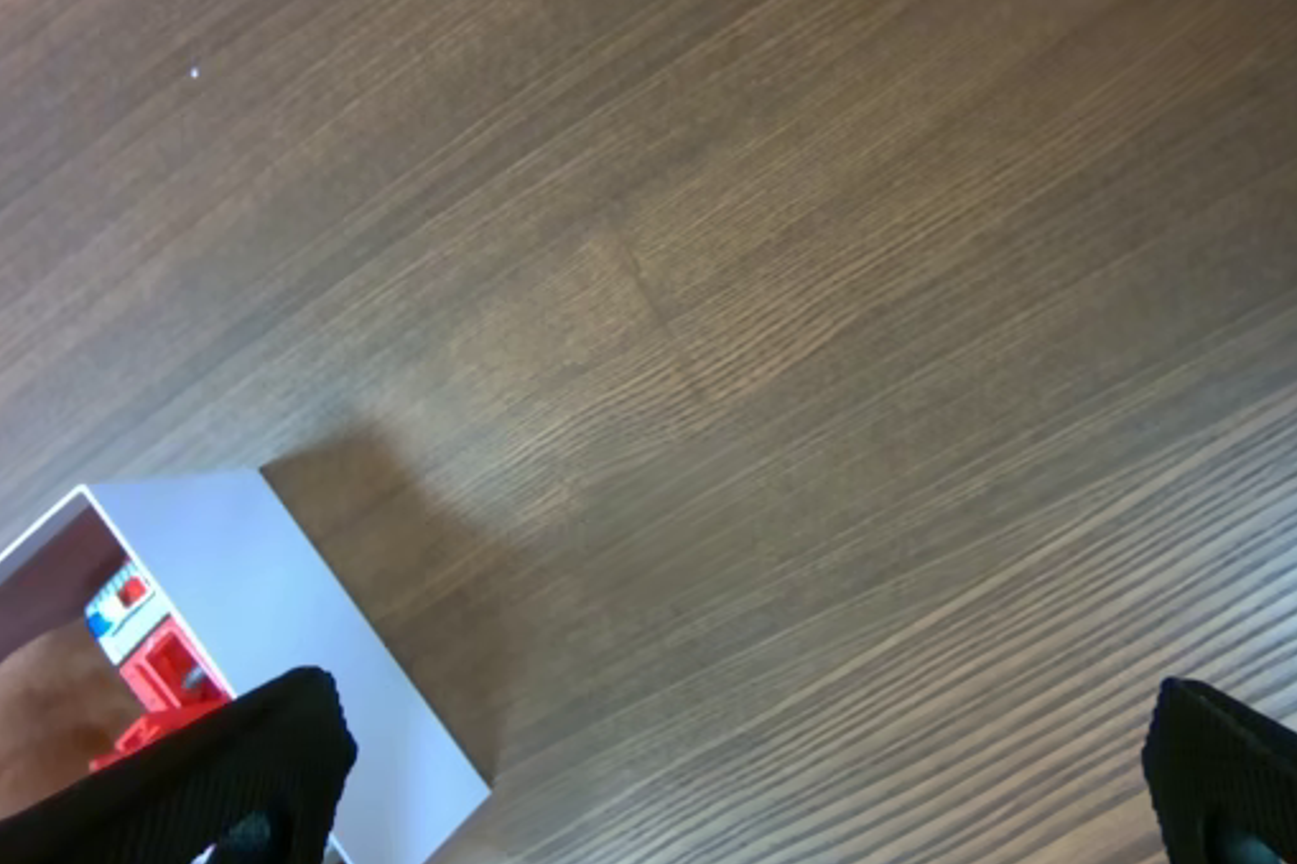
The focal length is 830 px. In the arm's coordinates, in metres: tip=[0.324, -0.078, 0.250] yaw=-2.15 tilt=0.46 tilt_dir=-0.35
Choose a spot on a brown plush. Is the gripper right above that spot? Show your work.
Brown plush: pixel (47, 714)
Where the gripper would land: (815, 502)
Error right in the image ≈ -0.296 m
Error up in the image ≈ -0.081 m
Image right, in the arm's axes = (cos(yaw), sin(yaw)) = (cos(-2.15), sin(-2.15)) = (-0.547, -0.837)
Image up, in the arm's axes = (-sin(yaw), cos(yaw)) = (0.837, -0.547)
Move = error right × image right + error up × image up = -0.296 × (-0.547, -0.837) + (-0.081) × (0.837, -0.547) = (0.094, 0.292) m
New position = tip + move = (0.324, -0.078) + (0.094, 0.292) = (0.418, 0.214) m
Length of the move = √(0.094² + 0.292²) = 0.307 m
Lined up (within 0.02 m)? 0.307 ≥ 0.02, so no
